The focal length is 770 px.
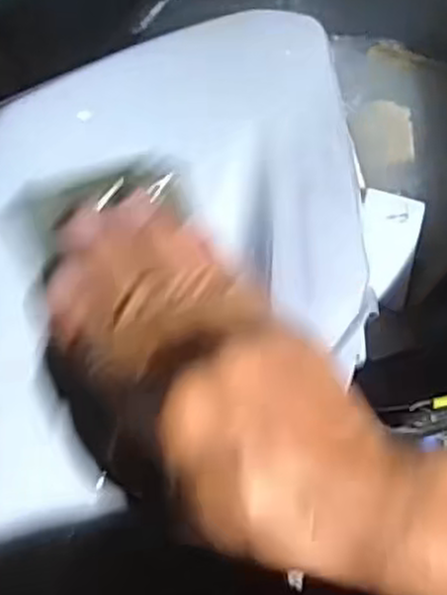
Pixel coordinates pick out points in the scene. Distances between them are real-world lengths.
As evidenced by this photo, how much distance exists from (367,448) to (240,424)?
0.161ft

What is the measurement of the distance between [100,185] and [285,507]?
160 mm

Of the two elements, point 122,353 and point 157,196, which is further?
point 157,196

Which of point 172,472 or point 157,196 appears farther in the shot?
point 157,196

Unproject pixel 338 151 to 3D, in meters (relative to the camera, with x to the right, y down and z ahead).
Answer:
(0.060, -0.076, 0.391)

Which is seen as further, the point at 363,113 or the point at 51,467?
the point at 363,113

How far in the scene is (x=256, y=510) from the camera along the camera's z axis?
0.872 ft

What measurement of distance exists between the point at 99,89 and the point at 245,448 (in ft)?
0.607

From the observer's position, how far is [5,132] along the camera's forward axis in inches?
13.46

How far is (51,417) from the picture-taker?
1.048 ft

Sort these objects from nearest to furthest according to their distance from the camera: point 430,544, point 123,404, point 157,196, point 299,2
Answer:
point 430,544
point 123,404
point 157,196
point 299,2

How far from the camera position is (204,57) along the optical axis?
1.246ft

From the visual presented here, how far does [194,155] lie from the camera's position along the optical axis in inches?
14.25

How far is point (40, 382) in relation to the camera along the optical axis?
0.320 meters

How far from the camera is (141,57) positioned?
37.1 cm

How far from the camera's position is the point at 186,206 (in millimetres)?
350

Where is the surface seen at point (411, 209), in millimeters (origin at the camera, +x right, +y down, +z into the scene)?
(115, -54, 459)

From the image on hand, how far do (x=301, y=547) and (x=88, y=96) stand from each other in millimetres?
217

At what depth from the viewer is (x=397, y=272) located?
0.452 metres

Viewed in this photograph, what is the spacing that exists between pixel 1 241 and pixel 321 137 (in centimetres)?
16.3

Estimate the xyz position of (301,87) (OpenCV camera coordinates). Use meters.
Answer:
(0.041, -0.110, 0.393)

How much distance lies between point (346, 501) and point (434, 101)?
298 mm

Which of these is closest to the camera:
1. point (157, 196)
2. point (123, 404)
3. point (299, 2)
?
point (123, 404)
